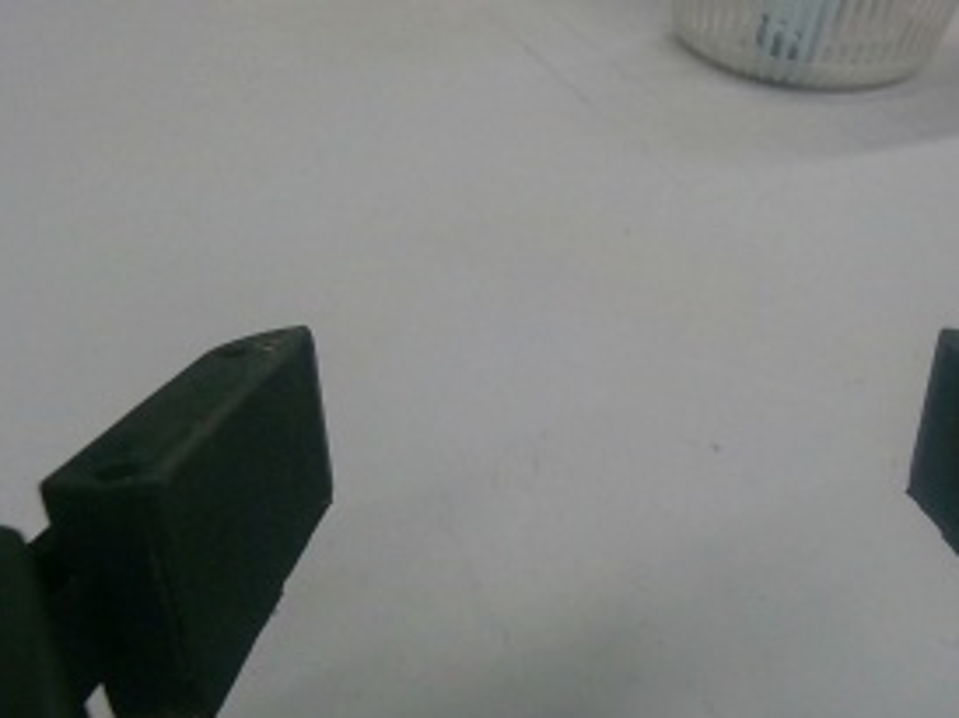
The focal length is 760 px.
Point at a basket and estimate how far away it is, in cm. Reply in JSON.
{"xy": [813, 40], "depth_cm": 30.1}
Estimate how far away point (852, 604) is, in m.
0.15
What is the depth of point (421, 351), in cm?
18.5
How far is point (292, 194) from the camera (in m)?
0.23
